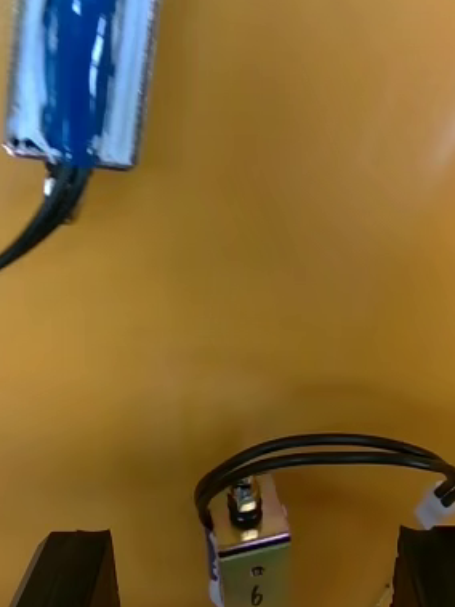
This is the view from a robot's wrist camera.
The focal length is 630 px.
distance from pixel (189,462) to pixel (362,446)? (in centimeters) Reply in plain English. Taking depth into account, pixel (189,462) and pixel (362,446) are 3 centimeters apart.
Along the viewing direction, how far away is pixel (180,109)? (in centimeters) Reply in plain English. Pixel (180,109) sits 9 centimeters from the camera.
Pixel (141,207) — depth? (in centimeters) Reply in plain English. Pixel (141,207) appears at a camera distance of 9 centimeters.
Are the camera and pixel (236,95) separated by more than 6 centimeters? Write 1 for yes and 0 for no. 1
